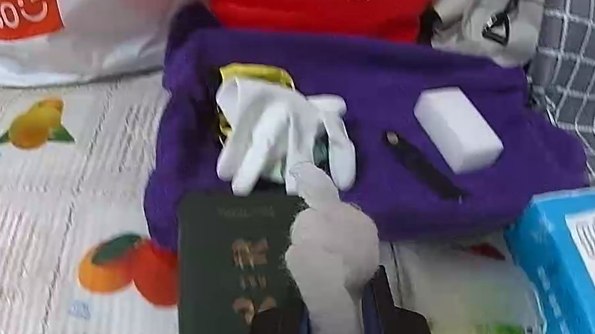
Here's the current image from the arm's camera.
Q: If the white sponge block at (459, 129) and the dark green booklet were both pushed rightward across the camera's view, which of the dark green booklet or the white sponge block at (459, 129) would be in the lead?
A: The white sponge block
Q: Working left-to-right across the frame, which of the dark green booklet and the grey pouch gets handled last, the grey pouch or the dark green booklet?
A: The grey pouch
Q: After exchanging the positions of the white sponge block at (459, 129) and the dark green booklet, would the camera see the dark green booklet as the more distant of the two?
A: Yes
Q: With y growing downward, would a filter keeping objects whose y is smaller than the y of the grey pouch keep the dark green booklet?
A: No
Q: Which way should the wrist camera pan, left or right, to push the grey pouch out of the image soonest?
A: Left
